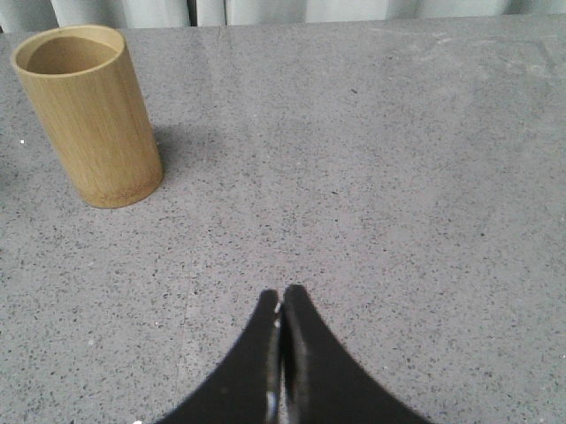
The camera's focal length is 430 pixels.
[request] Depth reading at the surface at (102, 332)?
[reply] Looks like 30.2 centimeters.
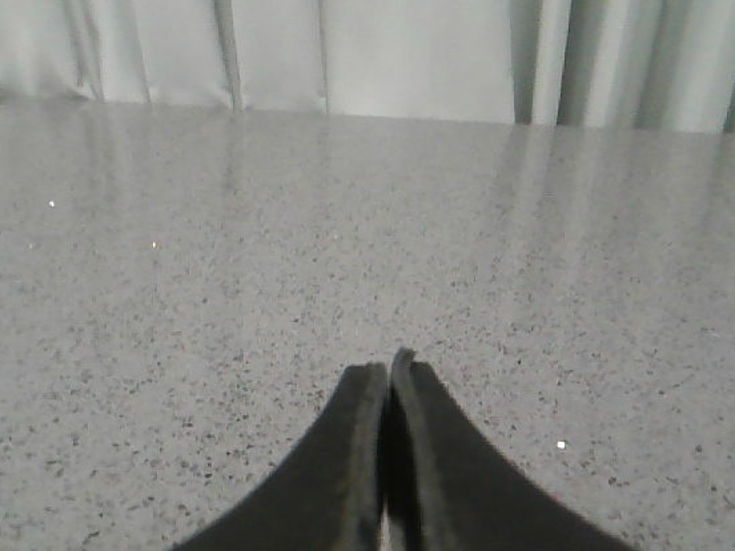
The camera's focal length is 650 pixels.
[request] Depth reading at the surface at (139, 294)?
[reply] Looks like 32.3 centimeters.
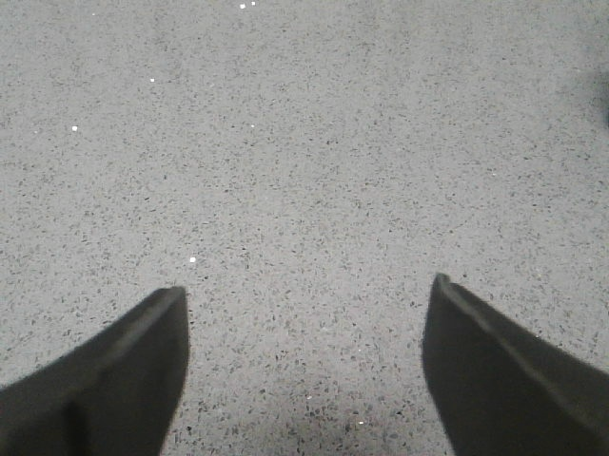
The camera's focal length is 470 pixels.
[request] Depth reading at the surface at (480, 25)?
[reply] Looks like 45.4 centimeters.
